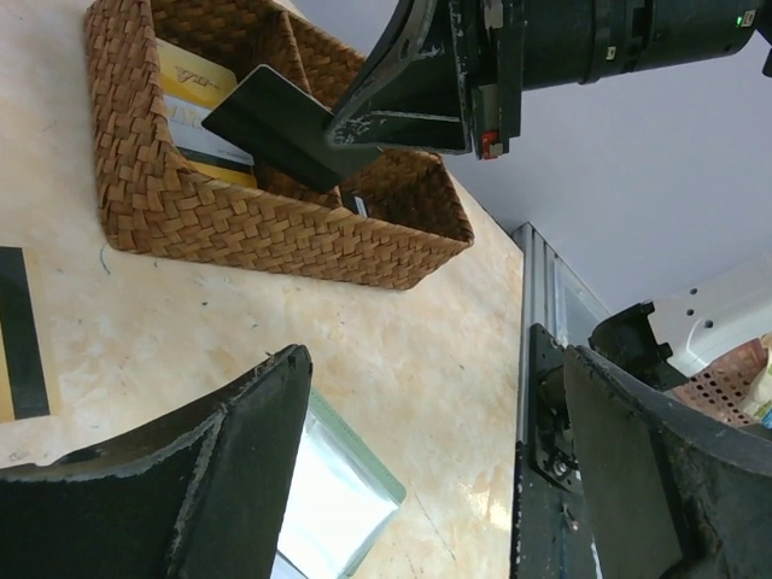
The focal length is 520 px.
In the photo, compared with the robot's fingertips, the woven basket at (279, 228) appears higher.
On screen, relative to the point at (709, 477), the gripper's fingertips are higher.
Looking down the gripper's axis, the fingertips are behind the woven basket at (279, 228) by 0.148 m.
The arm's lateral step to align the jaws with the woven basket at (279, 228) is 0.094 m left.
